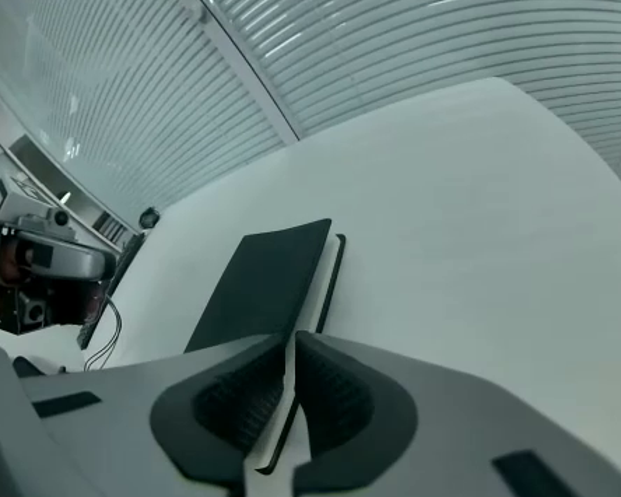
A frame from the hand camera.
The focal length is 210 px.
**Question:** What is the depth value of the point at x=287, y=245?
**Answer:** about 0.224 m

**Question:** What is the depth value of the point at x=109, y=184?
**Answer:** about 0.701 m

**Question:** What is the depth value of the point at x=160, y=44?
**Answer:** about 0.282 m

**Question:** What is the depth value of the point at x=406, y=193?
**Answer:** about 0.218 m

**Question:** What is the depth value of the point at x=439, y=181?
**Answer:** about 0.207 m

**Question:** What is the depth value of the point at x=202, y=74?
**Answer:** about 0.353 m

